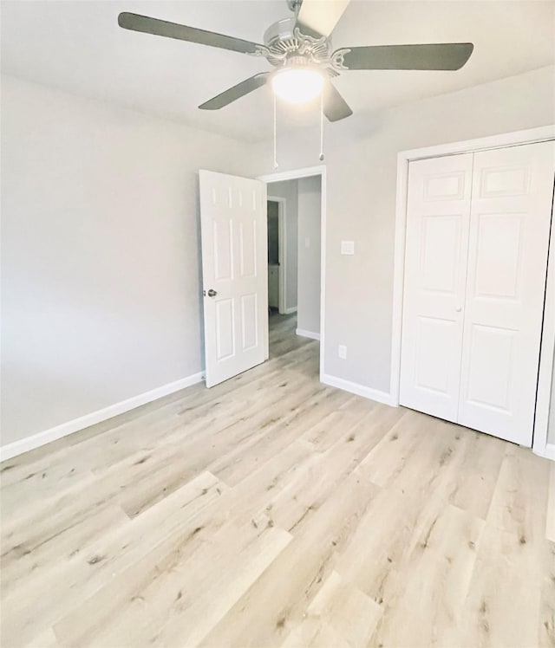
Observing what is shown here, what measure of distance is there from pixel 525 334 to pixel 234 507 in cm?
208

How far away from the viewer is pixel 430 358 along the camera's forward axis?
2.79m

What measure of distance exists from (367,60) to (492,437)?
245 cm

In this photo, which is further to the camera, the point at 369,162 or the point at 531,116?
the point at 369,162

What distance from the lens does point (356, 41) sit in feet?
5.80

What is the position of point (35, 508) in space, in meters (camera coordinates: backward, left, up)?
(-1.93, 1.29, -0.99)

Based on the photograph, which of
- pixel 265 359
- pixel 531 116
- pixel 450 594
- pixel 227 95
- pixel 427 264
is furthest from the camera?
pixel 265 359

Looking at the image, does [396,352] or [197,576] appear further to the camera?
[396,352]

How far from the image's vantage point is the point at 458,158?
8.05 ft

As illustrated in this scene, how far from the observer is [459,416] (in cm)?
270

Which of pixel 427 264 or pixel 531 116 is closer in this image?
pixel 531 116

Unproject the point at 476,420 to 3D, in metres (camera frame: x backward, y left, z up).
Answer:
(-2.62, -1.44, -0.70)

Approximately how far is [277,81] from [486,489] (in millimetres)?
2328

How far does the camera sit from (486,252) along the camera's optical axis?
7.93ft

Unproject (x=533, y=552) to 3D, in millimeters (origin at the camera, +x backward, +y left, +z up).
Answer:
(-1630, -1155, -1030)

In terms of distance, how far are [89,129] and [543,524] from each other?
11.7 feet

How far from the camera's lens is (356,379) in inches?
128

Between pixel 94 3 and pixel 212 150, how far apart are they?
6.00 ft

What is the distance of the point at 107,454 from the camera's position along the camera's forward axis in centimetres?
241

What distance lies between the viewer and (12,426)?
238cm

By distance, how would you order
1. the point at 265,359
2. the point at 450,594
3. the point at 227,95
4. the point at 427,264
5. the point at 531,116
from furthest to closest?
the point at 265,359
the point at 427,264
the point at 531,116
the point at 227,95
the point at 450,594

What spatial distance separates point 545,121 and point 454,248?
842mm

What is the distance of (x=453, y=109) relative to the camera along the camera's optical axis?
2414 millimetres
